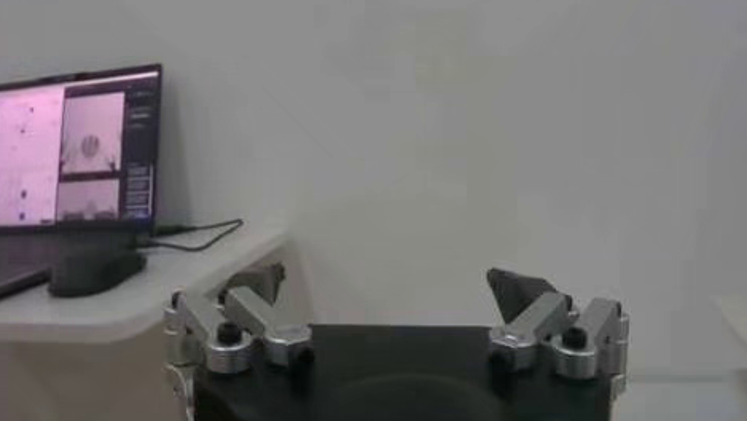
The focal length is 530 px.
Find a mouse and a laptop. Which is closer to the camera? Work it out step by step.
Mouse: at (86, 271), depth ≈ 50.4 cm
Laptop: at (58, 198), depth ≈ 78.8 cm
Compare the depths: 50.4 < 78.8
Closer to the camera: mouse
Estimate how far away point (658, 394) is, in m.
0.59
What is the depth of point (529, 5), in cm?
65.3
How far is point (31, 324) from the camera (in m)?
0.44
